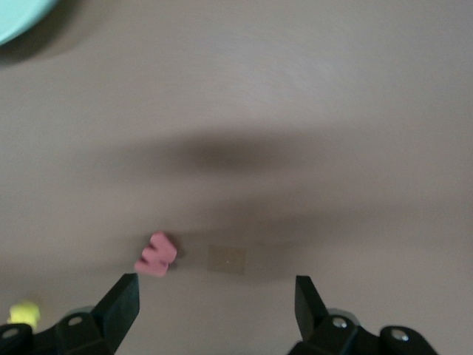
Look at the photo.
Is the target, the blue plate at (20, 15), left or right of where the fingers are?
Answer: left
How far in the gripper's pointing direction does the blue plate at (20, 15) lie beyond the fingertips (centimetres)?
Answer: 4.6 centimetres
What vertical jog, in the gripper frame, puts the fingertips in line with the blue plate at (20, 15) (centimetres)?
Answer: up by 16.4 centimetres
